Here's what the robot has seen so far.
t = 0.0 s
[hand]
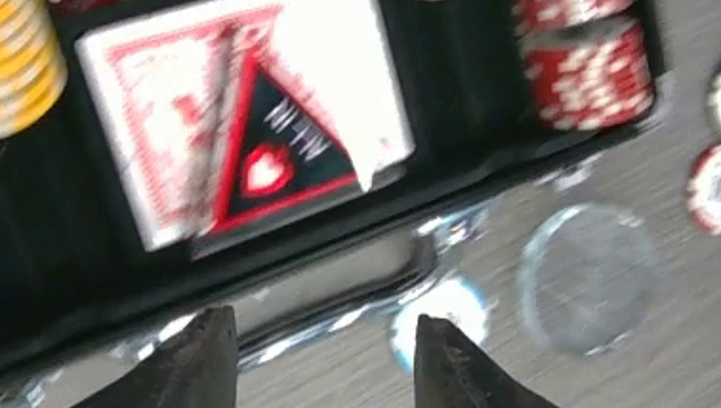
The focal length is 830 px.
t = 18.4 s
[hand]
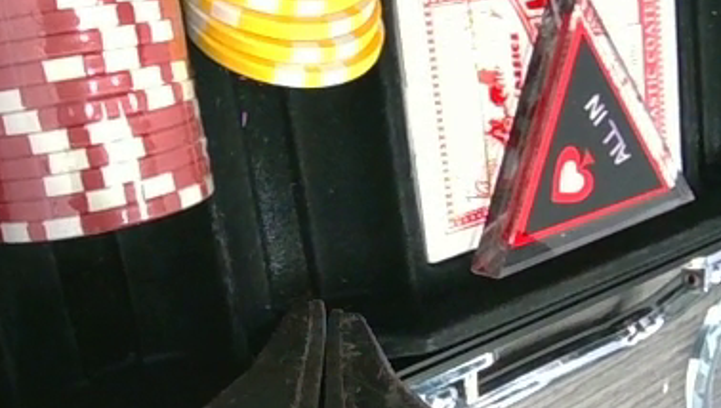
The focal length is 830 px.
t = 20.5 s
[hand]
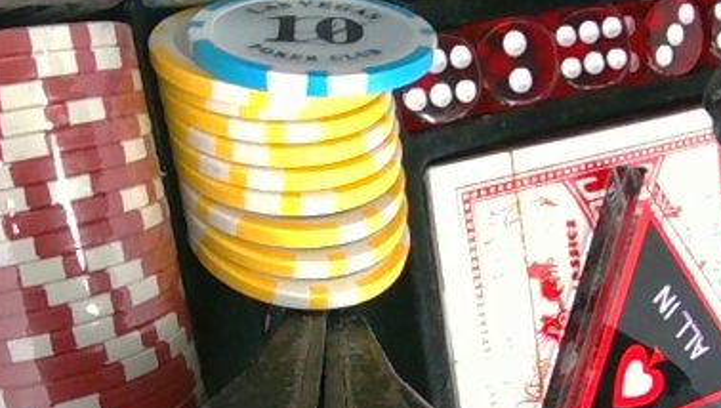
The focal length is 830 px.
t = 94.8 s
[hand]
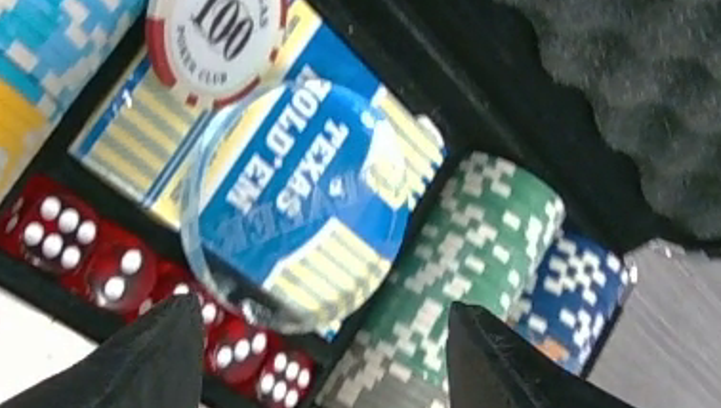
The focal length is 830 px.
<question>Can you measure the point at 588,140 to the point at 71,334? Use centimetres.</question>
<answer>Taking depth into account, the point at 588,140 and the point at 71,334 are 16.4 centimetres apart.</answer>
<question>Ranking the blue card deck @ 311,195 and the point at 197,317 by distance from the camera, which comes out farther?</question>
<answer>Comparing the blue card deck @ 311,195 with the point at 197,317, the object at greater depth is the blue card deck @ 311,195.</answer>
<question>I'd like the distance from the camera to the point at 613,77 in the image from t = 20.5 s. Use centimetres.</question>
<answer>Measured from the camera, the point at 613,77 in the image from t = 20.5 s is 17.3 centimetres away.</answer>
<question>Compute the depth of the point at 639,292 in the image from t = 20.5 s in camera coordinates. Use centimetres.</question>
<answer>Relative to the camera, the point at 639,292 in the image from t = 20.5 s sits at a depth of 17.4 centimetres.</answer>
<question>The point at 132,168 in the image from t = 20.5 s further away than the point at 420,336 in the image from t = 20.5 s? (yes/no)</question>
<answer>No</answer>
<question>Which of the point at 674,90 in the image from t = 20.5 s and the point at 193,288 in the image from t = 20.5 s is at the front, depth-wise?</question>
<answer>Between the point at 674,90 in the image from t = 20.5 s and the point at 193,288 in the image from t = 20.5 s, the lens is nearest to the point at 193,288 in the image from t = 20.5 s.</answer>
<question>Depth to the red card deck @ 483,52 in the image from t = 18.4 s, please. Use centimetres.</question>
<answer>The range from the camera to the red card deck @ 483,52 in the image from t = 18.4 s is 19.0 centimetres.</answer>
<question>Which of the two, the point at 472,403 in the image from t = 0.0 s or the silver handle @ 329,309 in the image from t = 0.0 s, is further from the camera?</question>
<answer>Comparing the point at 472,403 in the image from t = 0.0 s with the silver handle @ 329,309 in the image from t = 0.0 s, the object at greater depth is the silver handle @ 329,309 in the image from t = 0.0 s.</answer>
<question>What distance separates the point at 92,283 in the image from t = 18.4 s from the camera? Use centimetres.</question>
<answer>The depth of the point at 92,283 in the image from t = 18.4 s is 16.4 centimetres.</answer>
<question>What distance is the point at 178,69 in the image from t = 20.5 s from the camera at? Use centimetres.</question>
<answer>From where the picture was taken, the point at 178,69 in the image from t = 20.5 s is about 12.5 centimetres away.</answer>
